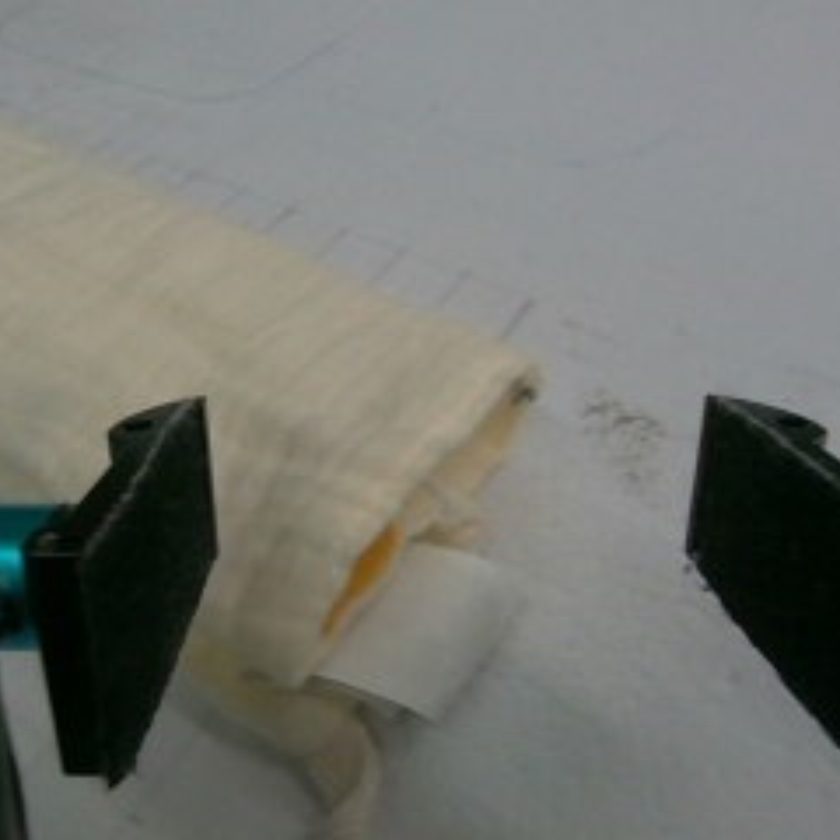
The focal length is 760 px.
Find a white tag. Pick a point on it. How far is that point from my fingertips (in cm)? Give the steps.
Where the fingertips would meet: at (434, 463), depth ~ 11.2 cm
White tag: at (428, 631), depth ~ 13.6 cm
Forward = object depth - fingertip depth = 13.6 - 11.2 = 2.4 cm
Right of the fingertips ~ 0.1 cm
Down from the fingertips ~ 3.2 cm
Distance = sqrt(forward**2 + right**2 + down**2) = sqrt(2.4**2 + 0.1**2 + 3.2**2) = 4.0 cm
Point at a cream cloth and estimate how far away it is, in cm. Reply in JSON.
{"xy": [43, 302], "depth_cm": 18.0}
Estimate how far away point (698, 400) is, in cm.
17.1
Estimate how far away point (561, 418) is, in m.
0.171
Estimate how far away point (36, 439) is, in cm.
16.0
